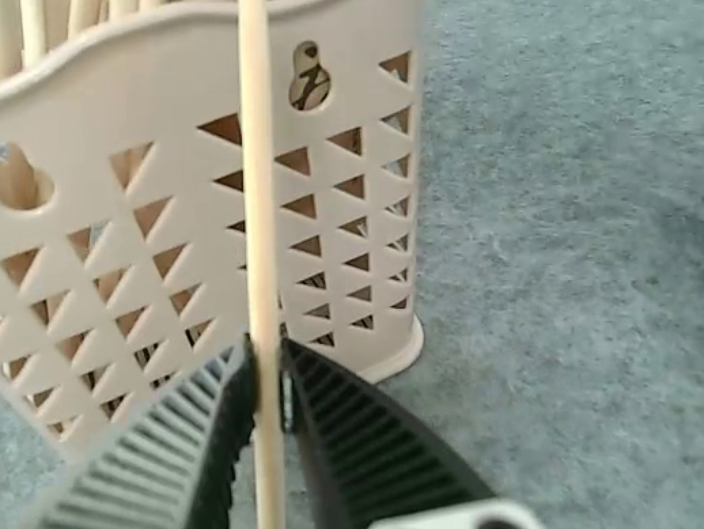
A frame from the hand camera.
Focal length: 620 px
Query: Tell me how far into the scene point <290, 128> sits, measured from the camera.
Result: Around 158 millimetres
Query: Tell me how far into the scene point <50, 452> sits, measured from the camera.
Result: Around 218 millimetres
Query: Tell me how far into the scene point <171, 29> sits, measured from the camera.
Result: Around 126 millimetres
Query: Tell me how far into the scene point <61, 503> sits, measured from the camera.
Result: Around 81 millimetres
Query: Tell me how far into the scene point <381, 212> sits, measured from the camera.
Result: Around 196 millimetres
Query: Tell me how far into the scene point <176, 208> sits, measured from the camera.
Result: Around 160 millimetres
